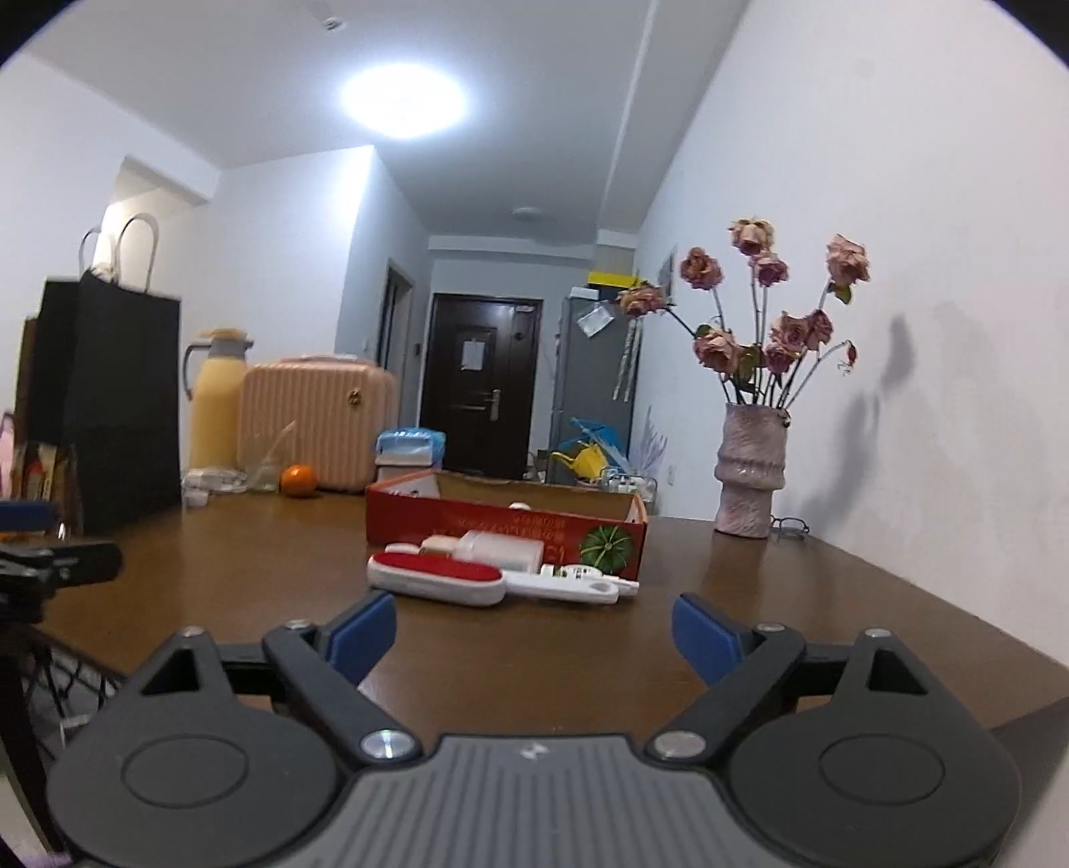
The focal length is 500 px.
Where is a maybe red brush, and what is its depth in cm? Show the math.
Position in the image: (438, 578)
Opposite edges: (368, 568), (614, 602)
Size in pixels = √((614 − 368)² + (602 − 568)²) = 248 px
True size ≈ 22.7 cm
Distance from the camera = focal length × true size / size in pixels = 500 × 22.7 / 248 = 45.8 cm
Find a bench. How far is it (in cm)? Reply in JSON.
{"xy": [548, 662], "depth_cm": 34.5}
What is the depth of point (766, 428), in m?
0.81
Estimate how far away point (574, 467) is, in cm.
314.5
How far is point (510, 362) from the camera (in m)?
5.11
